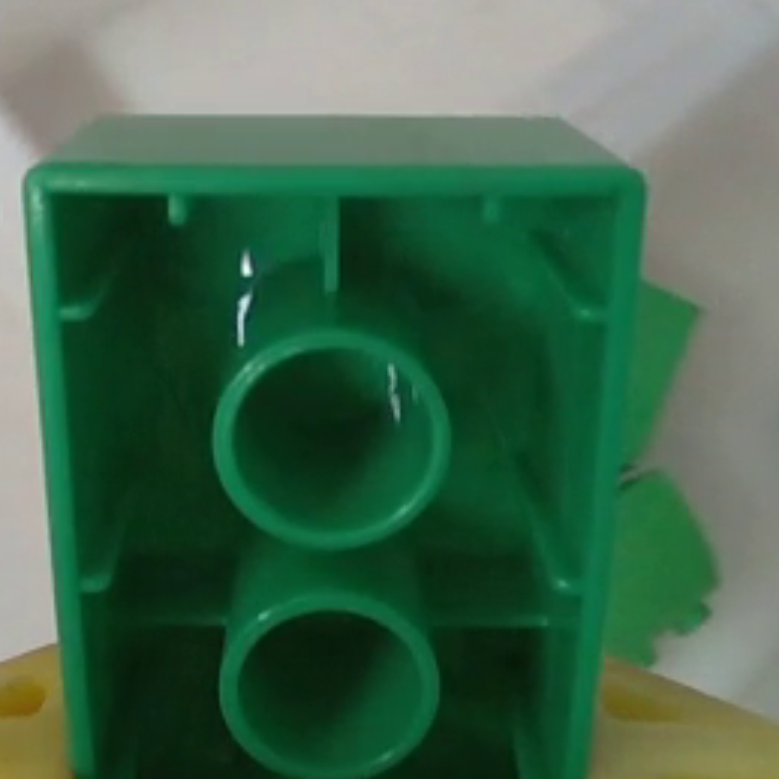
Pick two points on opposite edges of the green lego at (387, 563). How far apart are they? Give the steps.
Real span ≈ 3.0 cm
Edge pixels: (55, 563), (606, 563)
Span in the image = 606 - 55 = 551 px
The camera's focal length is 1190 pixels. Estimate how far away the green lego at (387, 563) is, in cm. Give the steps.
Distance from the camera = focal length × real span / span in the image = 1190 × 3.0 / 551 = 6.5 cm
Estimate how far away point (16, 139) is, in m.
0.246
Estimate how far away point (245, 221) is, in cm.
7.5
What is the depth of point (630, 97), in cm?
21.7
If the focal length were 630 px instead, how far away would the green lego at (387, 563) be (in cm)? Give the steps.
Distance from the camera = focal length × real span / span in the image = 630 × 3.0 / 551 = 3.4 cm
